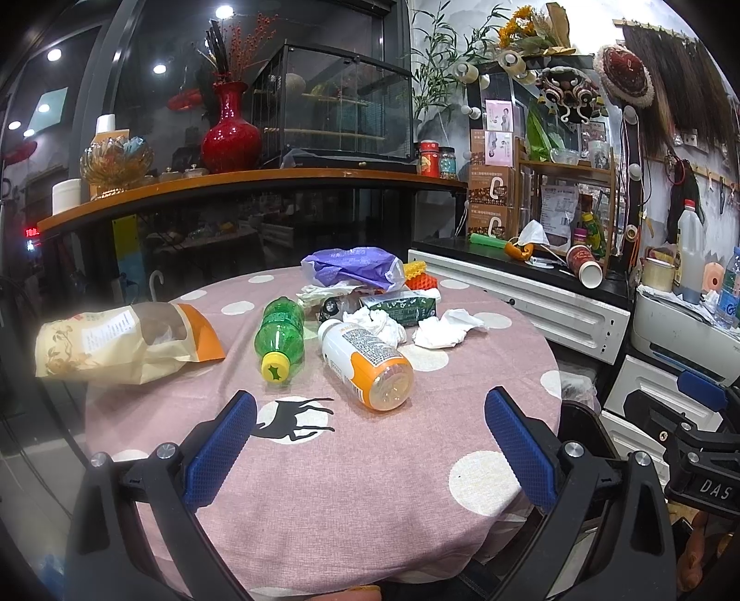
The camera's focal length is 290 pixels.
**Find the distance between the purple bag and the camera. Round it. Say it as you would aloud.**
Forty-two centimetres.

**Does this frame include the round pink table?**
Yes.

